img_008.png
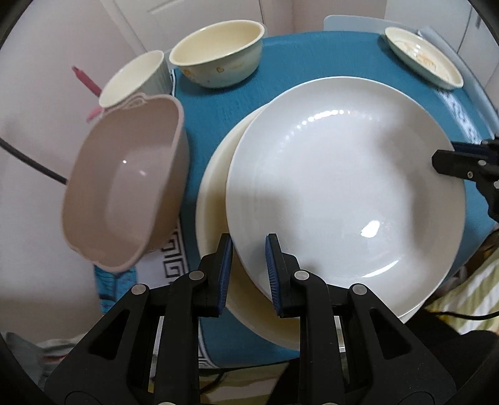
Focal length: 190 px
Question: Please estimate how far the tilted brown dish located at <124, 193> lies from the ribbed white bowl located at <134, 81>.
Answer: 7.3 inches

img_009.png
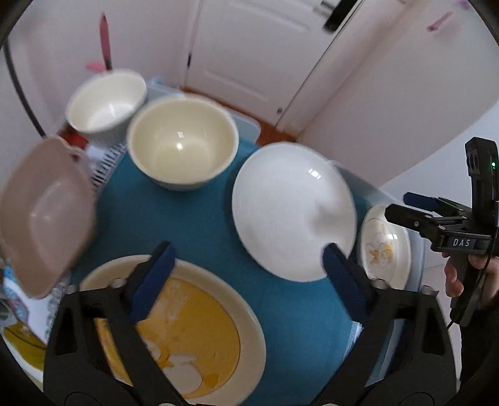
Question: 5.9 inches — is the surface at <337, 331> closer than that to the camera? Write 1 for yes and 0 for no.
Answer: 0

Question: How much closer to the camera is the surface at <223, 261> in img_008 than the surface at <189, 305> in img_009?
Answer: 2.9 inches

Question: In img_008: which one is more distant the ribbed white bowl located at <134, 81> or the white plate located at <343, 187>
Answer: the ribbed white bowl

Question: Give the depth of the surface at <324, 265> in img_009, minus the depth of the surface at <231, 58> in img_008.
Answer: -2.3 inches

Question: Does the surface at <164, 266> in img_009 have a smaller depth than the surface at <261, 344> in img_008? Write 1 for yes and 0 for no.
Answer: 1

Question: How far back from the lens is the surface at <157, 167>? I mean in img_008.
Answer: 7.3 inches

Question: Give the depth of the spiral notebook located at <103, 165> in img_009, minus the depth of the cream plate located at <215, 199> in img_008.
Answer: 1.6 inches

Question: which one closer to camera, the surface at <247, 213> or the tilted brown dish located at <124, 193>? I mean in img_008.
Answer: the surface at <247, 213>

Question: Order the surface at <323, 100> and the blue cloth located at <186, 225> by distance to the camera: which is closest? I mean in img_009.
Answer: the blue cloth located at <186, 225>

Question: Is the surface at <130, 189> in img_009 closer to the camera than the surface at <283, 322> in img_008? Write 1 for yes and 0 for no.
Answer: 0

